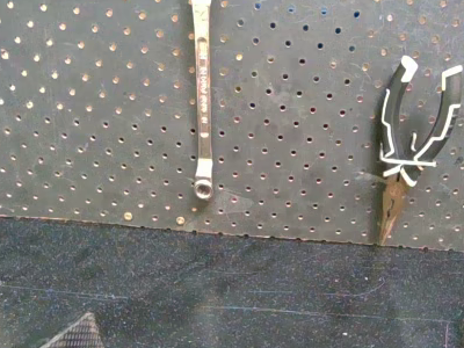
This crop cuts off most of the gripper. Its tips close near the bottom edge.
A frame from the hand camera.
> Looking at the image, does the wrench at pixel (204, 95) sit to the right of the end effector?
no
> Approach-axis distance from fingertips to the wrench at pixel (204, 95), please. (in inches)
9.5
